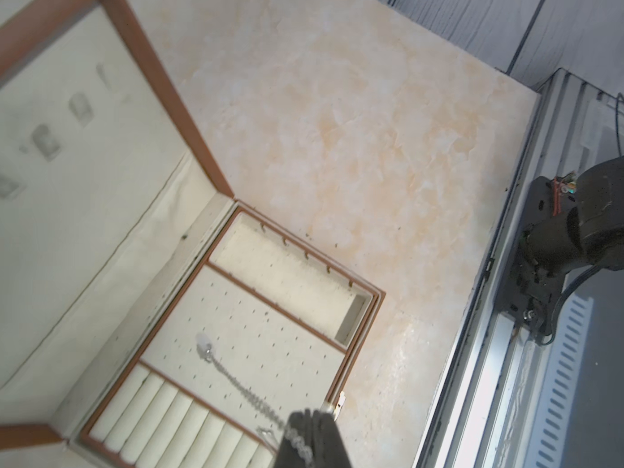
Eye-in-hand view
camera range to the spot at pixel (129, 121) (inches): 7.6
depth reading for the spot at pixel (260, 38) (inches): 17.1
farther from viewpoint the spot at pixel (426, 376) vs the spot at pixel (421, 152): spot at pixel (421, 152)
distance from camera to the spot at pixel (333, 25) (inches): 18.1
the spot at pixel (513, 219)/the spot at pixel (389, 456) closer to camera: spot at pixel (389, 456)
